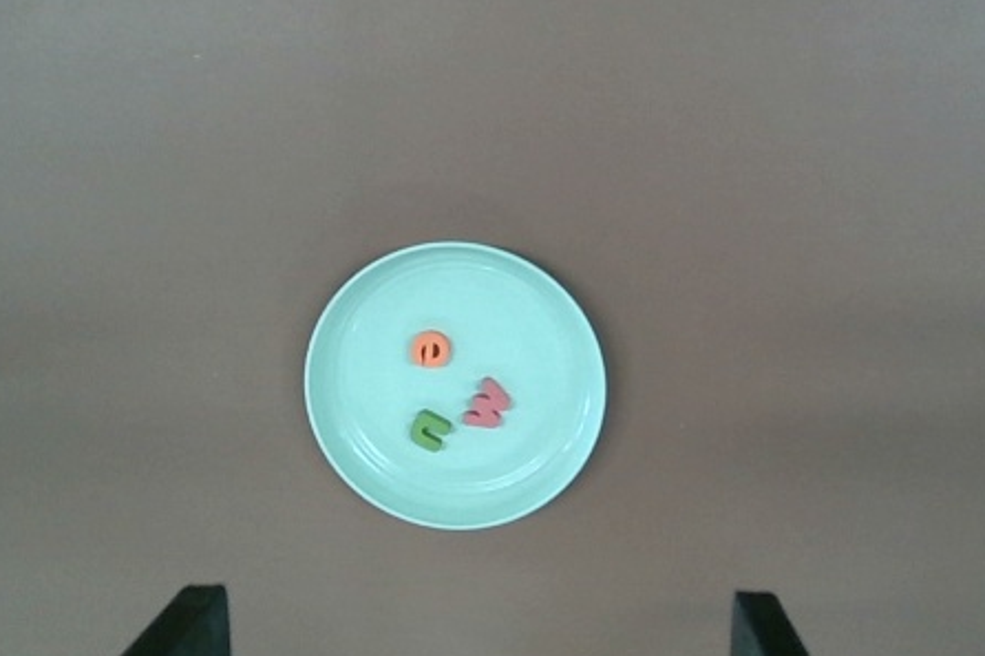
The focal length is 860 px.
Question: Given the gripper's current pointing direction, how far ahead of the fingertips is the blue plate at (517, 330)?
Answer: Something like 0.409 meters.

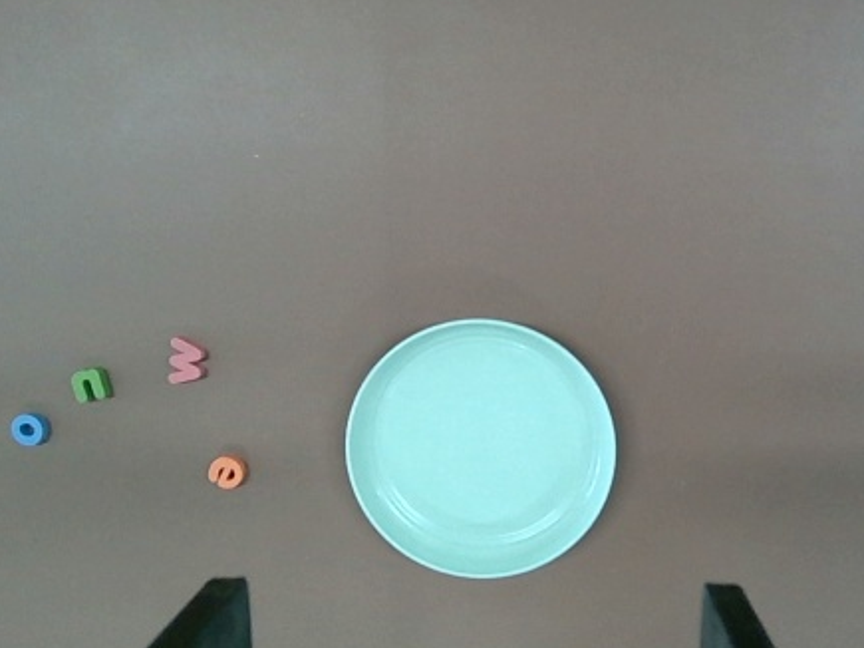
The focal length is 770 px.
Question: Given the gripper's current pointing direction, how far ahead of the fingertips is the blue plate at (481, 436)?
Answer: Something like 0.412 meters.

